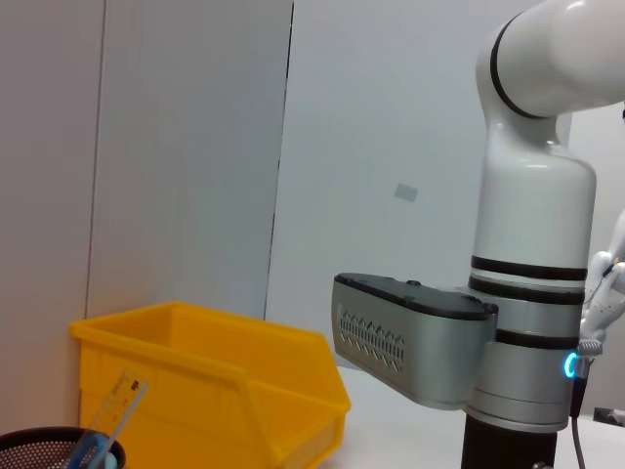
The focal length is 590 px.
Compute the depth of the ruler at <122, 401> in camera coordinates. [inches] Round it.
roughly 13in

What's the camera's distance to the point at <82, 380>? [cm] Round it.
roughly 52cm

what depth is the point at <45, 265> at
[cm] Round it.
roughly 48cm

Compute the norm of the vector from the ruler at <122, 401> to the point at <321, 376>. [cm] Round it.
roughly 25cm

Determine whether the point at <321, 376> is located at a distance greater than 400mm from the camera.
yes

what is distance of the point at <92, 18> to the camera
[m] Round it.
roughly 0.50m

